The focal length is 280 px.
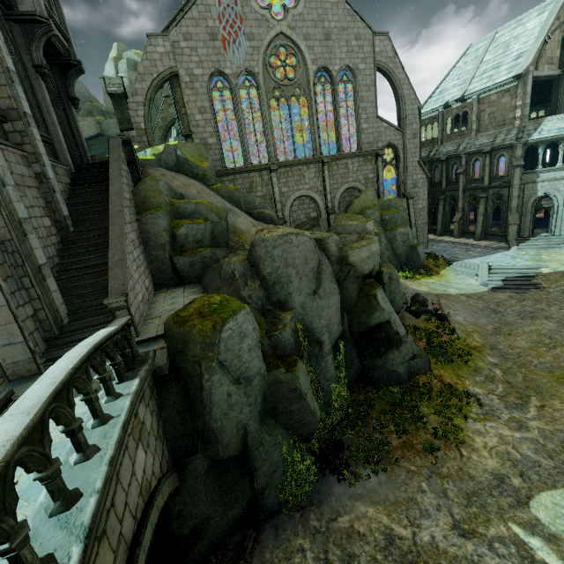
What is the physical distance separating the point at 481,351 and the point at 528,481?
25.2 ft

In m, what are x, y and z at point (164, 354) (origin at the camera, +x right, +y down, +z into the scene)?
(-3.20, 1.98, 7.68)

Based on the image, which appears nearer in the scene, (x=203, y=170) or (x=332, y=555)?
(x=332, y=555)

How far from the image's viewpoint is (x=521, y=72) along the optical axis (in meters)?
24.1

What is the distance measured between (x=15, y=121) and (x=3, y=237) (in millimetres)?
4894

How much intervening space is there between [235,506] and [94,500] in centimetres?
625

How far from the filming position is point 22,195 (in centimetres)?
870

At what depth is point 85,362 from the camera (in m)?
4.30

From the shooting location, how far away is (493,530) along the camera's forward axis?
25.8 feet

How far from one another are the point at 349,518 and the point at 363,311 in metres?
7.33

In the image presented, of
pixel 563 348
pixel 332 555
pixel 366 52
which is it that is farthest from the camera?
pixel 366 52

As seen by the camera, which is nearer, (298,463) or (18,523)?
(18,523)

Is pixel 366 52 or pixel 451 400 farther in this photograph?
pixel 366 52

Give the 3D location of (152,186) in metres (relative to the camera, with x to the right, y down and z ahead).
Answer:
(-6.34, -4.70, 13.86)

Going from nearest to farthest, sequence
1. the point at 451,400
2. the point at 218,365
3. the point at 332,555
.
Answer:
the point at 218,365, the point at 332,555, the point at 451,400

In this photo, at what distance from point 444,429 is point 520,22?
38.0 meters

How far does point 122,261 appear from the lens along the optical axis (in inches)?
355

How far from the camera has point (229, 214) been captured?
1648 cm

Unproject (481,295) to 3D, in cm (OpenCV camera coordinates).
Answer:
(1469, 101, 2075)

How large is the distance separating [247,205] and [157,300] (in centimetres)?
1285

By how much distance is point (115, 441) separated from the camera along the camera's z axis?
391 cm

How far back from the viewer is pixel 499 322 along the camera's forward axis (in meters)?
17.6

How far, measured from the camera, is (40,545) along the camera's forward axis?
2725 millimetres
